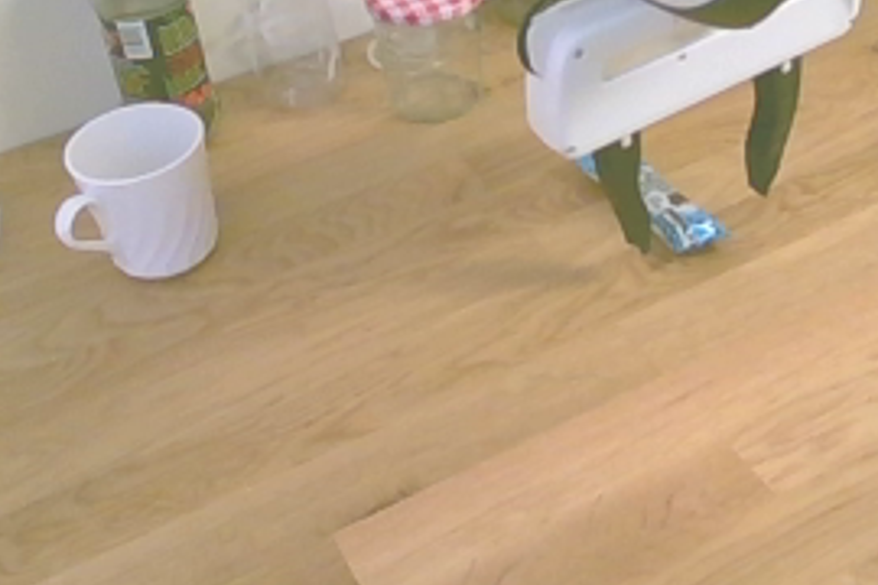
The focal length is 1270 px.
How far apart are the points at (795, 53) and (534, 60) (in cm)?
16.2
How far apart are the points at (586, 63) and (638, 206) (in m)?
0.12
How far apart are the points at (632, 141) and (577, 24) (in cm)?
8.9
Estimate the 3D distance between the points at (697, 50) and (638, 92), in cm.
3.9
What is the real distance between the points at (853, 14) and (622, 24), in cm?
15.8
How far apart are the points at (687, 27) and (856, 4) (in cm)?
11.3
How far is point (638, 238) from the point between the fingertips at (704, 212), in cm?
5.0
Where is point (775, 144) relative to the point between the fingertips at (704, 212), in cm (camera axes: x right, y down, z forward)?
3.9, -4.0, -1.7
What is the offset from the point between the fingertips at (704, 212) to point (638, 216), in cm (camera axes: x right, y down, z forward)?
-4.3, 0.0, -4.5
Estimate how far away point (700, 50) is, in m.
0.66
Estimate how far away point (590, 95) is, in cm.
63.8
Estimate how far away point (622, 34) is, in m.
0.63
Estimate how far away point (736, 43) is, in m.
0.67
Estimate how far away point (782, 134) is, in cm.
74.1
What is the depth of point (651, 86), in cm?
65.7
